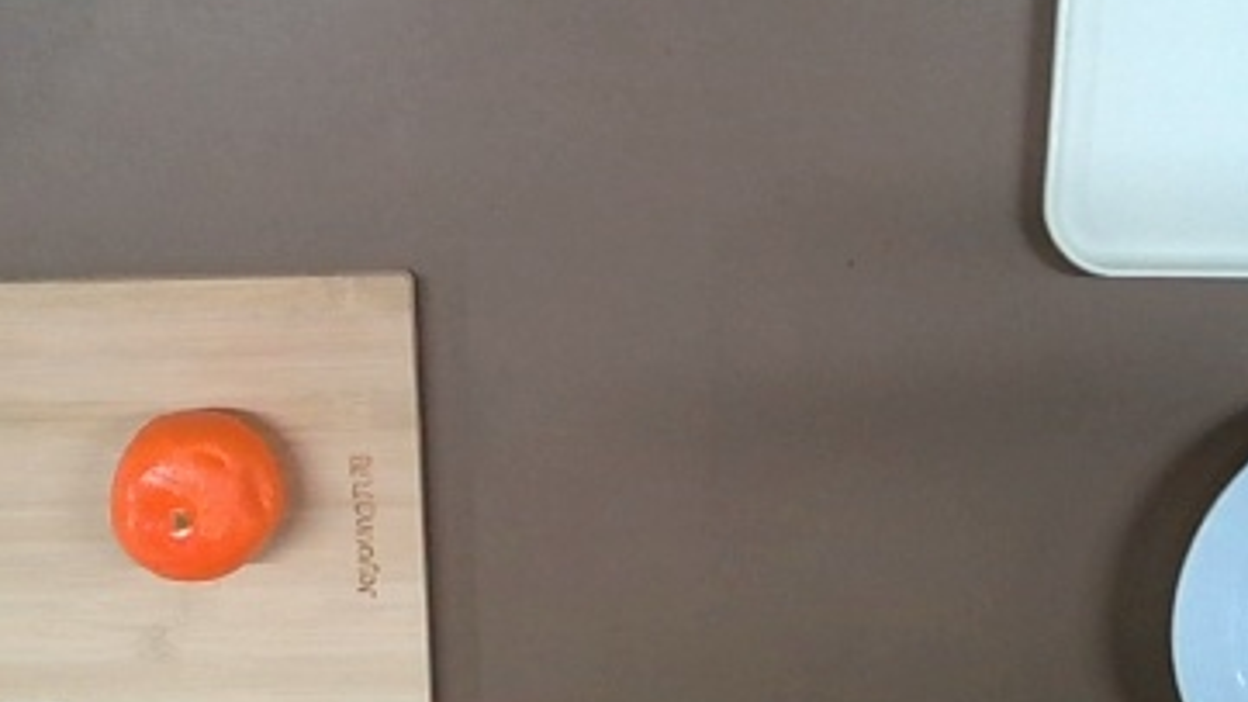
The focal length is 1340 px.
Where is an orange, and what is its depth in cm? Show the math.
Location: (198, 492)
Endpoints: (112, 494), (285, 494)
Apparent size = 285 − 112 = 173 px
Actual size ≈ 7.3 cm
Depth = focal length × actual size / apparent size = 1340 × 7.3 / 173 = 56.5 cm
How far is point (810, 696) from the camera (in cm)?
65.3
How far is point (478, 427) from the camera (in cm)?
63.3
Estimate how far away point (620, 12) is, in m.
0.60
